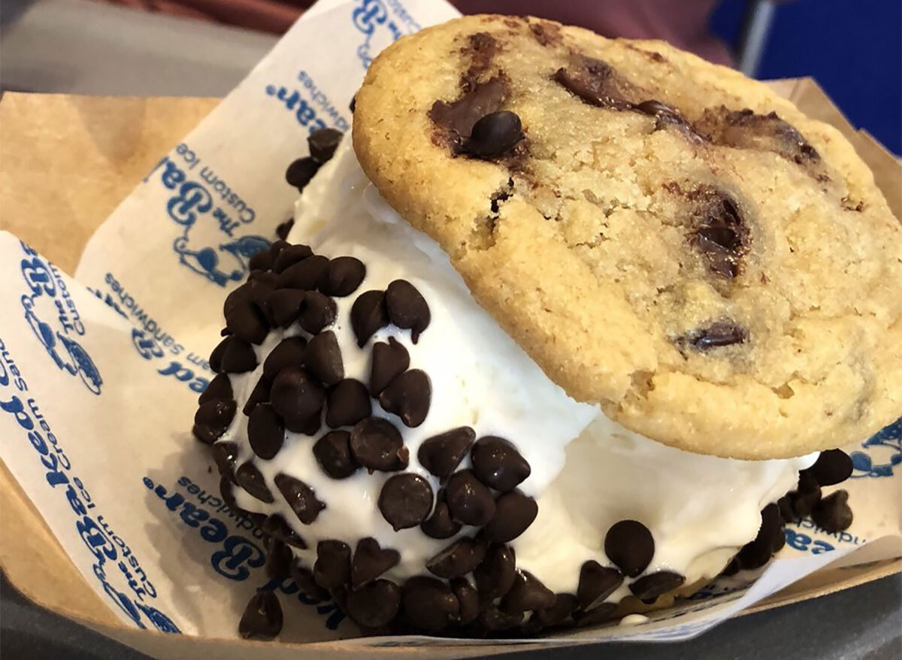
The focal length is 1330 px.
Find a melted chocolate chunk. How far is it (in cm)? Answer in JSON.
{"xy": [595, 83], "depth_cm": 22.6}
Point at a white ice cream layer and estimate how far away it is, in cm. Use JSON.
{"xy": [510, 410], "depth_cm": 20.1}
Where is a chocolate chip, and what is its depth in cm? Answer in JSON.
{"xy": [717, 335], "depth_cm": 19.6}
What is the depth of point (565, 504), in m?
0.211
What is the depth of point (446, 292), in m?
0.203
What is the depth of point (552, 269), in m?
0.194
